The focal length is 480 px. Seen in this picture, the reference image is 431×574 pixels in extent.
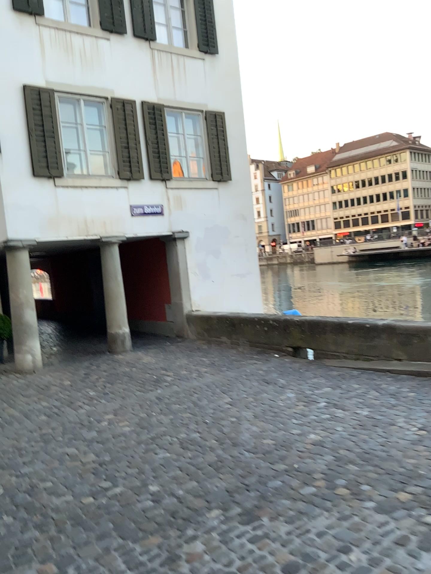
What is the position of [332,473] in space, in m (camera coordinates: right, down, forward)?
(0.81, 1.32, 3.27)

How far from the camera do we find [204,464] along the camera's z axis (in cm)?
360

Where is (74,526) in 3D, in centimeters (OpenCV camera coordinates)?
(-84, 147, 285)

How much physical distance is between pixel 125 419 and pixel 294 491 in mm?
2267

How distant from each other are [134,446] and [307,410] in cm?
170

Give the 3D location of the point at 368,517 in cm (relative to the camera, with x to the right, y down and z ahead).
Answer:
(86, 133, 267)

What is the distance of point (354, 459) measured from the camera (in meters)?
3.46

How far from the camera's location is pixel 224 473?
3.41 m

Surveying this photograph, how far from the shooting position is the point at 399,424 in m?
4.12

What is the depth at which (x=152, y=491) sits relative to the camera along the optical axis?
10.6 feet

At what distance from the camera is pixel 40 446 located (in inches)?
170

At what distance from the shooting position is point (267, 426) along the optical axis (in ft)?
14.1

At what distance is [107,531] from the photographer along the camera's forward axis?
277 centimetres

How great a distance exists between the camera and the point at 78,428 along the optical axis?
4719 millimetres
